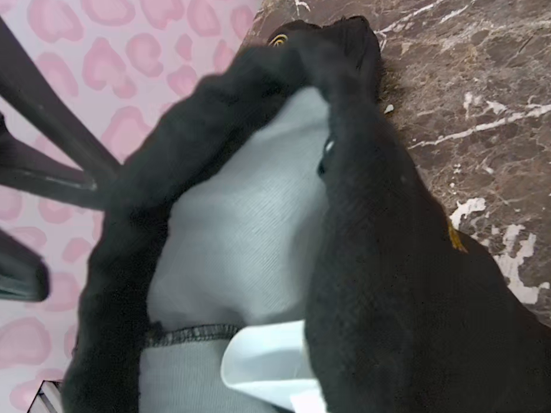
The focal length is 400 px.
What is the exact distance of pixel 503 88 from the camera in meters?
0.301

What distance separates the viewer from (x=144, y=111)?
0.714 m

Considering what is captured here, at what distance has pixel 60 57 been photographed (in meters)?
0.648

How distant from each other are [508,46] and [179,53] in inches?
22.04

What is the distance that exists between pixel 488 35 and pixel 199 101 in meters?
0.333

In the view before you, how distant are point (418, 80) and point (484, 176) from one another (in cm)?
13.6

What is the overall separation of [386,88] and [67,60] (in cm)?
46.9

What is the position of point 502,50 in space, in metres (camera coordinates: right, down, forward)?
(0.199, -0.129, 0.318)

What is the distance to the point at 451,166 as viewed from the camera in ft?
1.007

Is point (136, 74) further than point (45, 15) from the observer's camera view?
Yes

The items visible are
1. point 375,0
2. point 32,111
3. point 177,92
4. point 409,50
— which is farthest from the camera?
point 177,92

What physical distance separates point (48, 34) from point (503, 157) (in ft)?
2.021

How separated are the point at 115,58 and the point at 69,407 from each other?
0.634m

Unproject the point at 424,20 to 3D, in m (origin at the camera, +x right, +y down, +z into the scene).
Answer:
(0.161, -0.185, 0.410)

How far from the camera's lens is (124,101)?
2.287 feet

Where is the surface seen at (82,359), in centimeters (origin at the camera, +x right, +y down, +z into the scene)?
(-5.6, 4.4, 13.5)

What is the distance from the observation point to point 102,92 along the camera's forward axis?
2.230 feet

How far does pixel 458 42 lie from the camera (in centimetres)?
36.0

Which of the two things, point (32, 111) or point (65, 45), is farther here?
point (65, 45)

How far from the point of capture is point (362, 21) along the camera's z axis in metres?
0.412

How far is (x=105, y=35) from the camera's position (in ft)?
2.218

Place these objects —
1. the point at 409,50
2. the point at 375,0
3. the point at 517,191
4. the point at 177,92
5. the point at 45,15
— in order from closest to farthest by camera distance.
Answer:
1. the point at 517,191
2. the point at 409,50
3. the point at 375,0
4. the point at 45,15
5. the point at 177,92

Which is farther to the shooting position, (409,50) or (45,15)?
(45,15)
